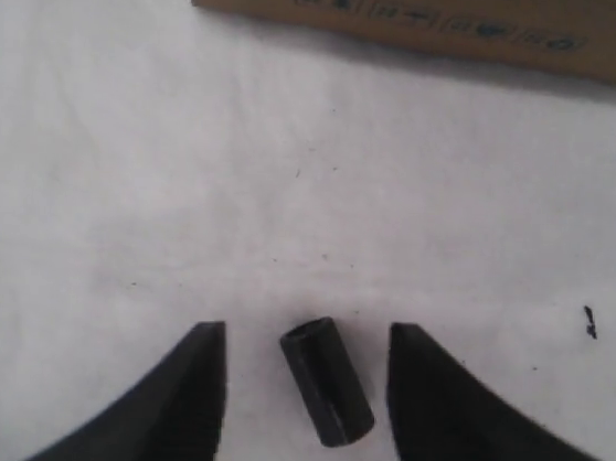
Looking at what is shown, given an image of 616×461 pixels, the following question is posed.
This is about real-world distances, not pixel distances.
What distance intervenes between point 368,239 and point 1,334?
0.133 meters

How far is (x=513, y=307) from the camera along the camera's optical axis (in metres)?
0.208

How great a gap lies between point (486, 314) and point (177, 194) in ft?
0.405

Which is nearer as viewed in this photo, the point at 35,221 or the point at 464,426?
the point at 464,426

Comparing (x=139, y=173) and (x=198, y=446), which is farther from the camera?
(x=139, y=173)

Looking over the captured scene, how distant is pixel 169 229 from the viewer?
19.8 centimetres

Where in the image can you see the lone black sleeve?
[327, 382]

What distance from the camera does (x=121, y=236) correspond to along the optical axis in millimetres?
194

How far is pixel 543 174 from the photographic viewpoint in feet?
0.701

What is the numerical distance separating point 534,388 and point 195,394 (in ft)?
0.523

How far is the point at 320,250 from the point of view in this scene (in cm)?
20.6

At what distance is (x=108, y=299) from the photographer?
0.616 ft

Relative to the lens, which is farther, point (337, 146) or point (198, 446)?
point (337, 146)

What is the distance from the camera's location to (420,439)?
0.078 meters

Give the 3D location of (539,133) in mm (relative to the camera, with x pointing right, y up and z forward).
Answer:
(91, 38, 215)

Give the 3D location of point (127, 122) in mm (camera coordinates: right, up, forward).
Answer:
(-66, 40, 200)

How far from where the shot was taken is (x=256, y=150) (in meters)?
0.206
